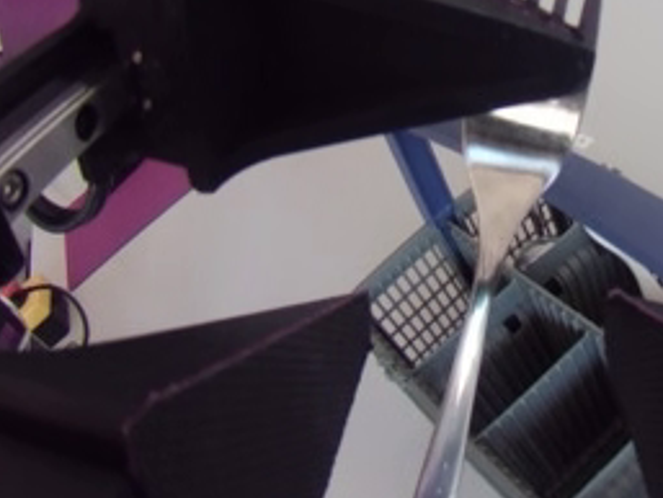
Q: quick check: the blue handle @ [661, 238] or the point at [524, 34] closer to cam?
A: The nearer one is the point at [524, 34].
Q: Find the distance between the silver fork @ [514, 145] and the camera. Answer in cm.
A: Somewhere near 11.4 cm.
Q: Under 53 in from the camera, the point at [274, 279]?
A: Yes.
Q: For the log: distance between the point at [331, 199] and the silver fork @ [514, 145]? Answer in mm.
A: Looks like 477 mm.
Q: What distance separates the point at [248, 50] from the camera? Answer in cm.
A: Looks like 10.9 cm.
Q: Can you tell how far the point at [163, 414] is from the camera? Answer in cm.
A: Roughly 5.8 cm from the viewpoint.
